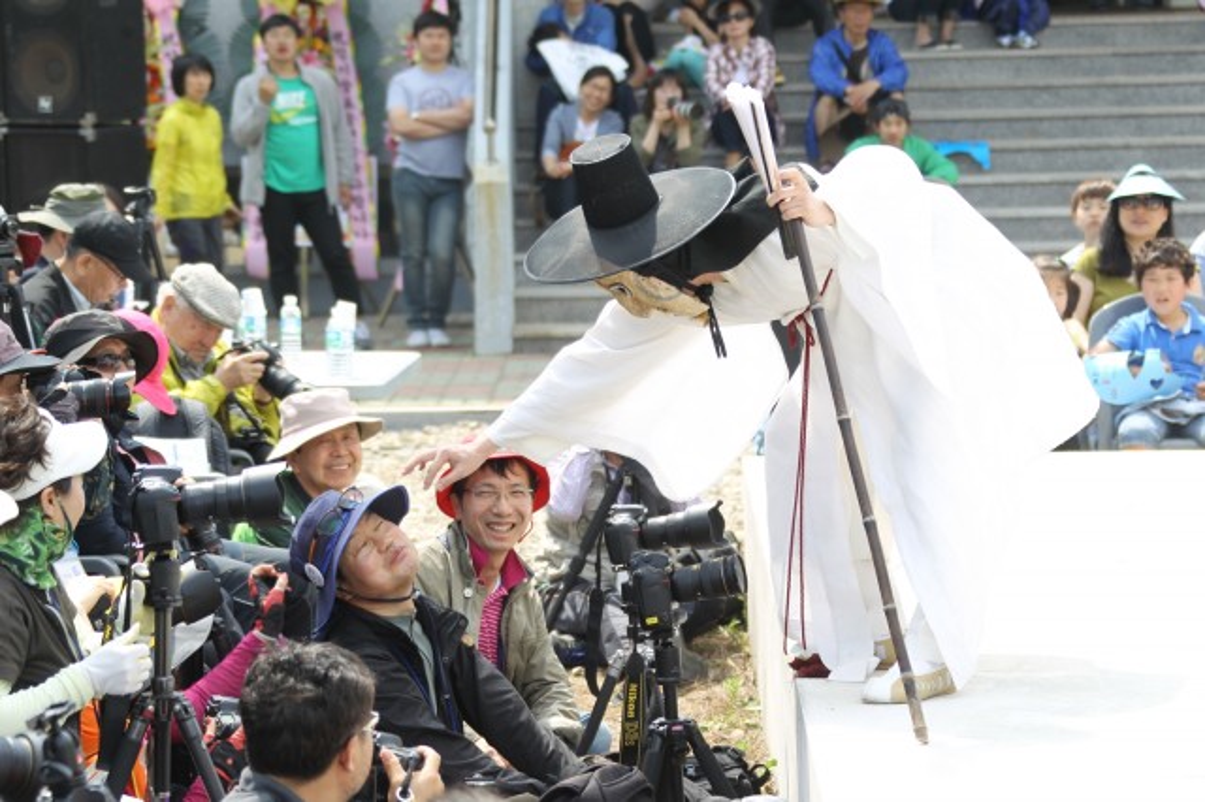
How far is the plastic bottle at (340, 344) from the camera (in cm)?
1526.5
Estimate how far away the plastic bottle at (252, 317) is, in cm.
1545.2
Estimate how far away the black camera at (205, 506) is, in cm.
787.6
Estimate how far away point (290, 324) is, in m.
16.13
